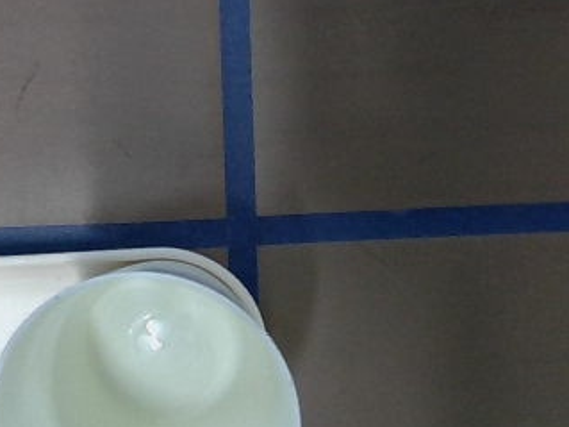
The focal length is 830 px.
Q: If I'm looking through this camera, how far away is the spot at (x=568, y=354)?
A: about 292 millimetres
Q: If you measured straight from the spot at (x=494, y=13) to the spot at (x=568, y=354) with a ruler, what would you get?
A: about 118 millimetres
Q: distance from the spot at (x=464, y=293) to the spot at (x=252, y=24)?
A: about 115 millimetres
Q: how far away is the spot at (x=354, y=272) from the spot at (x=252, y=163)
A: about 51 millimetres
Q: At what distance from the camera does the spot at (x=494, y=13) appear?
A: about 278 millimetres
